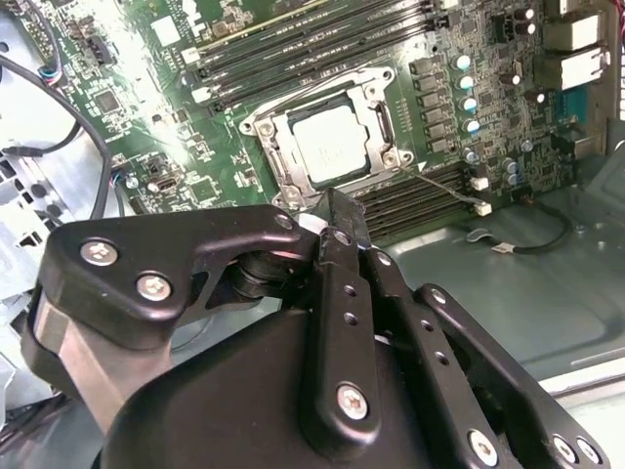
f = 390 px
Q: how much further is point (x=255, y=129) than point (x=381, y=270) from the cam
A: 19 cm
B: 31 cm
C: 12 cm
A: C: 12 cm
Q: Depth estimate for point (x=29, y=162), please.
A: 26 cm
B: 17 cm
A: A: 26 cm
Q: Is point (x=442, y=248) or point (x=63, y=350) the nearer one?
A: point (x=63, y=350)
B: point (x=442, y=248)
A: A: point (x=63, y=350)
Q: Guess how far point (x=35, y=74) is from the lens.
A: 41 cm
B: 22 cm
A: B: 22 cm
